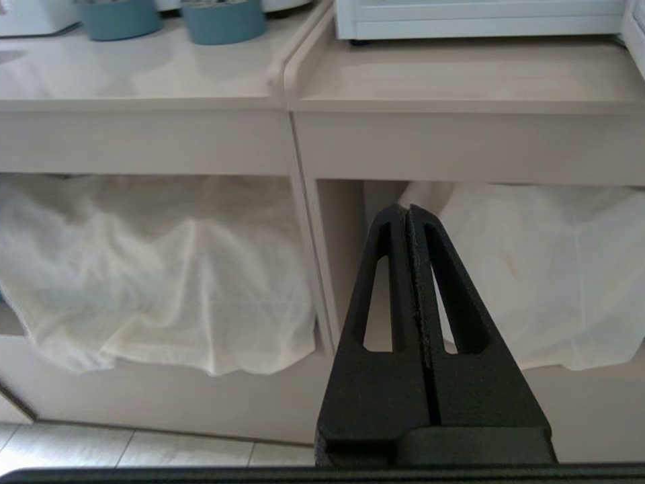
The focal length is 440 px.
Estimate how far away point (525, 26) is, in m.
0.54
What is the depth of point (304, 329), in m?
0.81
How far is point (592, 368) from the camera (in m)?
0.76
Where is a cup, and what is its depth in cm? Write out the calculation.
Pixel: (222, 21)
Opposite edges: (185, 22), (265, 22)
Size in the image = 265 − 185 = 80 px
Real size ≈ 11.3 cm
Depth = focal length × real size / size in the image = 440 × 11.3 / 80 = 62.1 cm
